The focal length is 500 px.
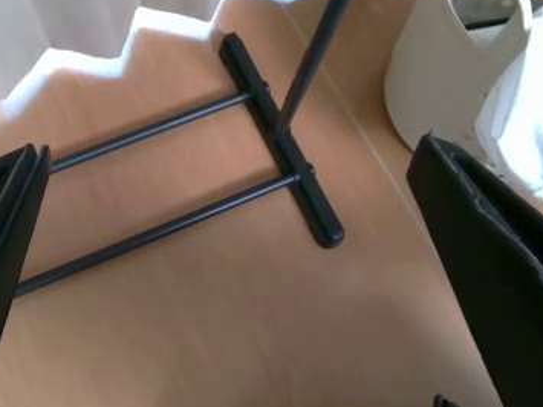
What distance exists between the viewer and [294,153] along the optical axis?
0.828 m

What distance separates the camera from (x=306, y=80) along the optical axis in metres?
0.679

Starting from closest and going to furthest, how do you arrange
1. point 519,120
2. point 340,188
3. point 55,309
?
1. point 519,120
2. point 55,309
3. point 340,188

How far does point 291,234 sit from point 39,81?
0.512 meters

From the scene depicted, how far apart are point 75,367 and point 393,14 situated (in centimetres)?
85.2

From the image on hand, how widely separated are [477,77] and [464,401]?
45.5cm

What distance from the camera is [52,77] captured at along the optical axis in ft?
2.737

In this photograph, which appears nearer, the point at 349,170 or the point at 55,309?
the point at 55,309

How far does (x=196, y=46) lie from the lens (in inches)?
35.61

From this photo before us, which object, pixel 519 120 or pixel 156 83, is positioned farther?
pixel 156 83

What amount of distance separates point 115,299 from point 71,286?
70 millimetres

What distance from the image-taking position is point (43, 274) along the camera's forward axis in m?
0.714

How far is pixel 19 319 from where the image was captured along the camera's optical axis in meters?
0.694

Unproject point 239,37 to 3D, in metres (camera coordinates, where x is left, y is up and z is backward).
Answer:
(0.062, 0.311, -0.927)

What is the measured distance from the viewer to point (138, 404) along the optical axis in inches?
27.18

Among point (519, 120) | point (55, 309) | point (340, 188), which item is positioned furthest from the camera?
point (340, 188)

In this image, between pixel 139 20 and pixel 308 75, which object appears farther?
pixel 139 20

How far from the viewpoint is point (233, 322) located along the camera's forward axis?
75.2 cm

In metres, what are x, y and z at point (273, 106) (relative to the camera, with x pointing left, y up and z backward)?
(0.000, 0.164, -0.848)

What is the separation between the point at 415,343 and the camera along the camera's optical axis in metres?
0.791

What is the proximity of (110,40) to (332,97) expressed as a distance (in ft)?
1.312

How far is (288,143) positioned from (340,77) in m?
0.191

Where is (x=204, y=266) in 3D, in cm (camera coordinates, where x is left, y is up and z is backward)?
(10.6, -9.7, -77.2)
